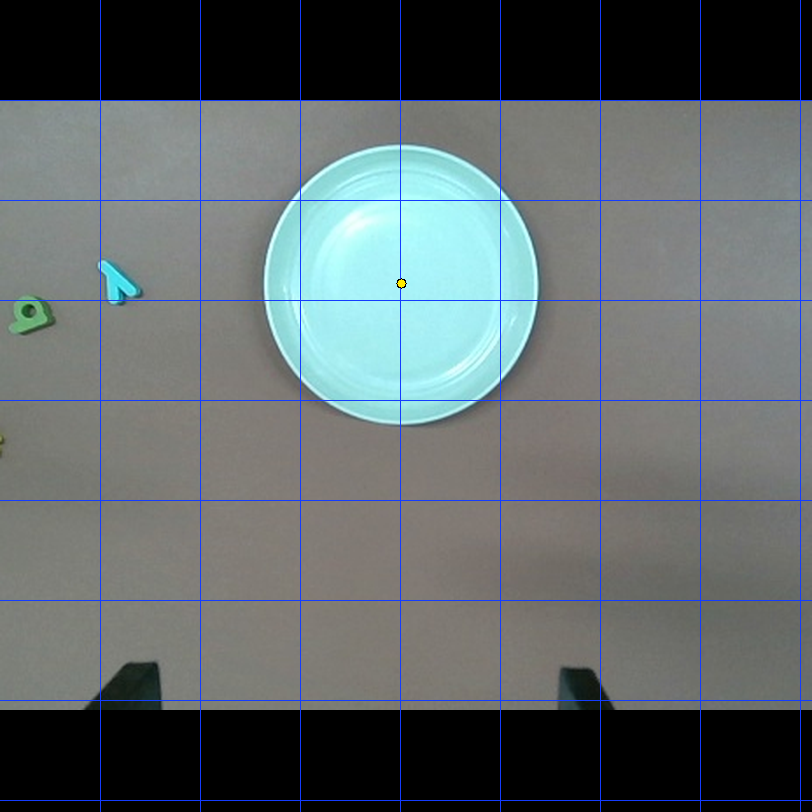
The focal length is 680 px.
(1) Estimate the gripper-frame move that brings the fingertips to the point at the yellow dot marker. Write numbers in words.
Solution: right: zero inches, then up: five inches, then forward: fourteen inches
